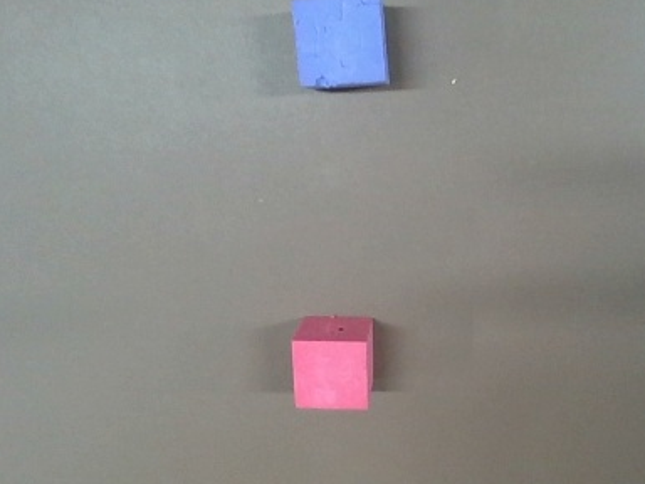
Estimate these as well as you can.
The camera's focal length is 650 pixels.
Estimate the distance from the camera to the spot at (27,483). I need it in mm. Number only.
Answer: 645
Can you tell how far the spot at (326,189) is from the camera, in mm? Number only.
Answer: 545
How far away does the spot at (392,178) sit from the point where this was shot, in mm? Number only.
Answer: 536
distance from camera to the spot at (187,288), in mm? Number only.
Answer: 581
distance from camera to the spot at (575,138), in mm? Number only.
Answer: 508
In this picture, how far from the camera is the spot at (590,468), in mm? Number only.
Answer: 559
